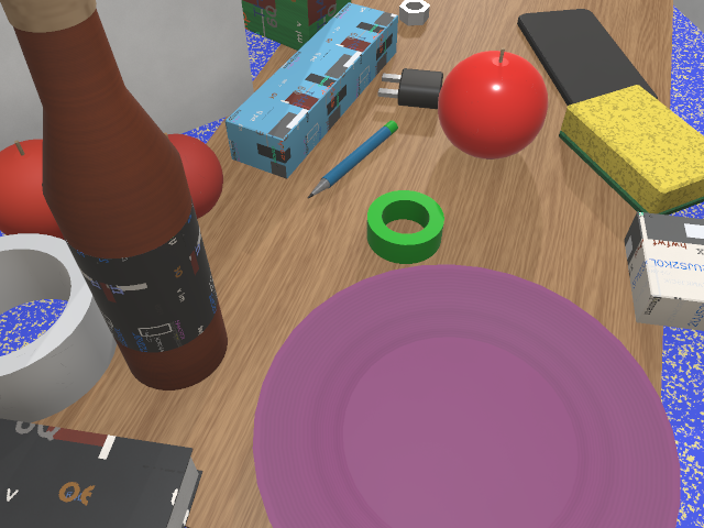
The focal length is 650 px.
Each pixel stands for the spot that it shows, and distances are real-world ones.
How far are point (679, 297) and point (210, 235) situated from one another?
0.984 ft

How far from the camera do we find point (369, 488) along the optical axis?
331 mm

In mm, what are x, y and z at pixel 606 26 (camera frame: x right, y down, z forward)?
(246, -229, 629)

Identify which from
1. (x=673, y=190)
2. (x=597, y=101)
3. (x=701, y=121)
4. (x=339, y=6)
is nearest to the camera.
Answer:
(x=673, y=190)

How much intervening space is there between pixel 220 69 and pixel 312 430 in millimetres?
299

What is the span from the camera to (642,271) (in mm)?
401

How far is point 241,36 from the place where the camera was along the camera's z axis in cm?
49.8

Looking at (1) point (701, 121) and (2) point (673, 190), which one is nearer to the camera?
(2) point (673, 190)

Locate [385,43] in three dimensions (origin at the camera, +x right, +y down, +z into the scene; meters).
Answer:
(0.029, -0.192, 0.568)

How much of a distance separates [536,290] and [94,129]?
0.268 meters

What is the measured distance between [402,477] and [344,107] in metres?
0.315

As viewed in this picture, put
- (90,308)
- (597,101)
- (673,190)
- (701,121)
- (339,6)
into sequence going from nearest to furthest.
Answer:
(90,308), (673,190), (597,101), (701,121), (339,6)

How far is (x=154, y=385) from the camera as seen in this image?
1.213 ft

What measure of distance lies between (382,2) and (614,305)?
40.6 centimetres

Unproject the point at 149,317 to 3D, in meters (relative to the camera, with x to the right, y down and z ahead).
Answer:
(-0.099, 0.026, 0.319)

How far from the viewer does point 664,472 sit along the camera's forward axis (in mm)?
324

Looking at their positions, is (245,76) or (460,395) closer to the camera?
(460,395)

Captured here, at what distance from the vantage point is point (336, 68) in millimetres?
517

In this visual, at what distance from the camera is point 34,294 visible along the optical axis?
0.410 metres

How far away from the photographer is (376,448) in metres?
0.345

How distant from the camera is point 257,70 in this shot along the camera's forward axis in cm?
58.7

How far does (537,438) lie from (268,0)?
0.440 meters

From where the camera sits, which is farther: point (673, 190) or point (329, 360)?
point (673, 190)
